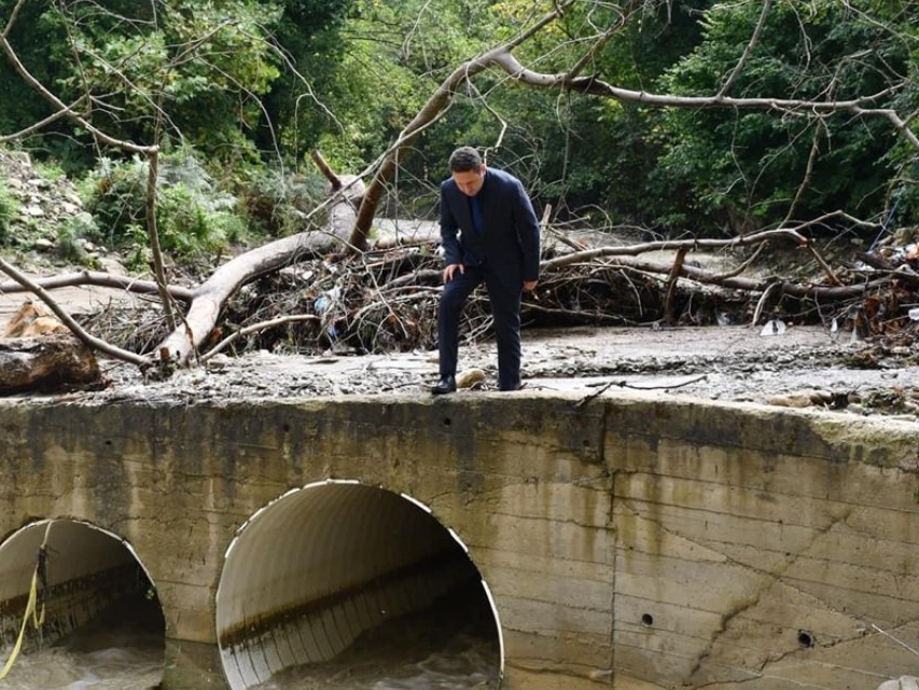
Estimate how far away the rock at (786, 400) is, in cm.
718.8
